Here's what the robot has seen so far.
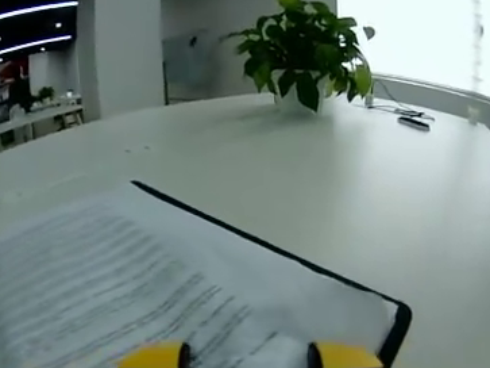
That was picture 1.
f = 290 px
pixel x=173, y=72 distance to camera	131.7 inches.
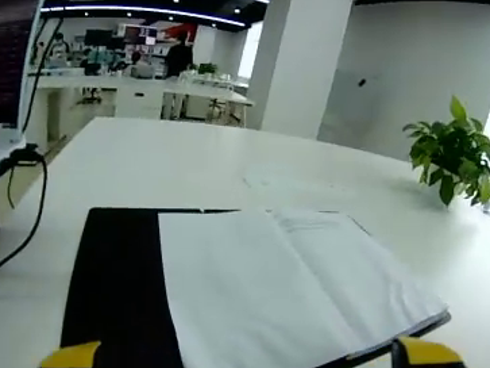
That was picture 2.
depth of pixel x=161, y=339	8.9 inches.
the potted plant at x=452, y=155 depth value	30.2 inches.
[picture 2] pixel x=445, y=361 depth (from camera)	2.5 inches.
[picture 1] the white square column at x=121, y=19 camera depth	86.6 inches.
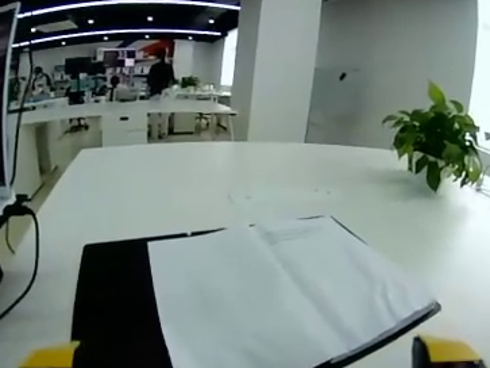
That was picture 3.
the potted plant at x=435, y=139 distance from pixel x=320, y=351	33.3 inches.
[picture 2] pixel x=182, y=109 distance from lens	187.5 inches.
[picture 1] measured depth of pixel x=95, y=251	7.2 inches.
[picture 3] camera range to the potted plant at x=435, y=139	31.4 inches.
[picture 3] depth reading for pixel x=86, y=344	9.5 inches.
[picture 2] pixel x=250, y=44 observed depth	244.8 inches.
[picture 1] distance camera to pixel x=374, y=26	73.2 inches.
